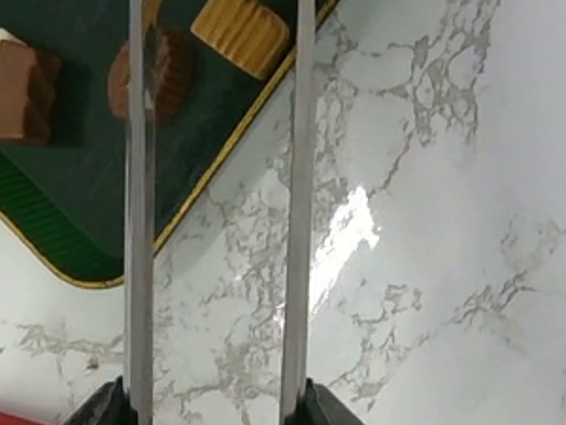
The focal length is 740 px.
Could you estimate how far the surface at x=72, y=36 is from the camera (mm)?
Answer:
The depth is 281 millimetres.
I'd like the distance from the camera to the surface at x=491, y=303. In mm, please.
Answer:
The surface at x=491, y=303 sits about 227 millimetres away.
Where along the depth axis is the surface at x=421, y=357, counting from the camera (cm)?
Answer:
Around 23.4 centimetres.
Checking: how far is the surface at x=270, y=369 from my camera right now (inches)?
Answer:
It's 9.9 inches away.
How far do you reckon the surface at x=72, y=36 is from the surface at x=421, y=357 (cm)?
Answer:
approx 17.3 centimetres
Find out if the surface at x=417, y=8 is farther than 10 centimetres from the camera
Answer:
yes
